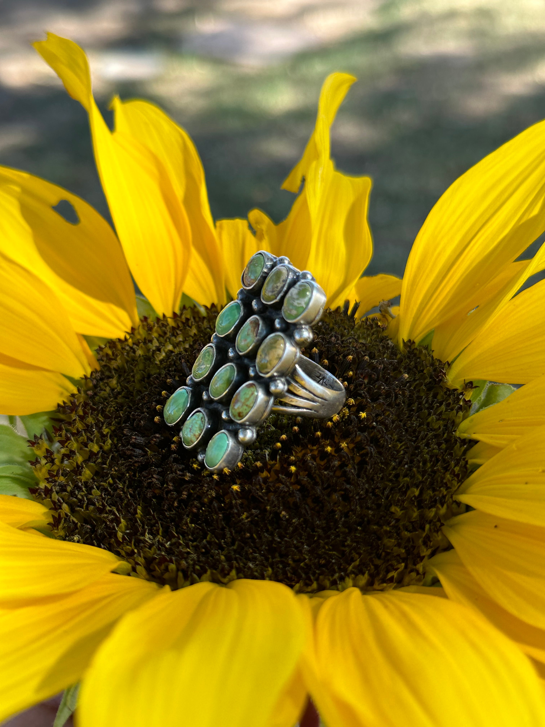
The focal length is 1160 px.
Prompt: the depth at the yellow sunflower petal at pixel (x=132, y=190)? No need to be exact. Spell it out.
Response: Twenty-four centimetres.

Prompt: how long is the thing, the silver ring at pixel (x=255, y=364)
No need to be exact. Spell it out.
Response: Four centimetres.

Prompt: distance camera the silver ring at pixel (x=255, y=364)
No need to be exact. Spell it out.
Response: Twenty-one centimetres.

